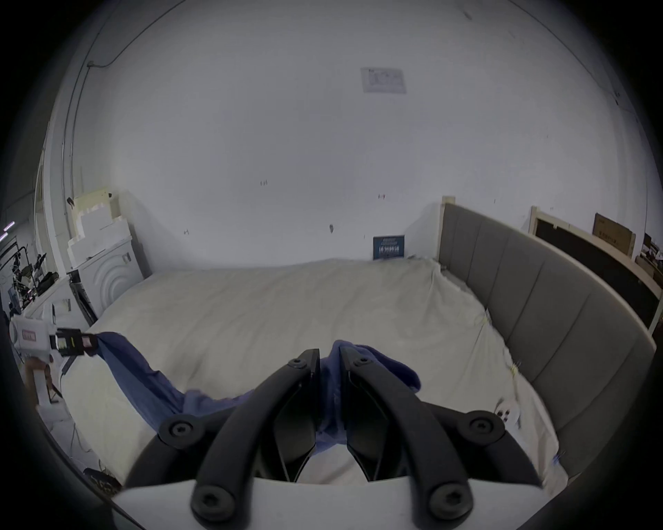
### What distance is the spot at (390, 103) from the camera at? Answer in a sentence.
It's about 76.0 cm away.

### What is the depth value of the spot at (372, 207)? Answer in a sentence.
The camera is 101.3 cm from the spot at (372, 207).

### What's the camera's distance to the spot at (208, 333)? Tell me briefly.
Looks like 61.4 cm.

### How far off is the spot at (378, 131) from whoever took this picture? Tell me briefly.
Looks like 83.9 cm.

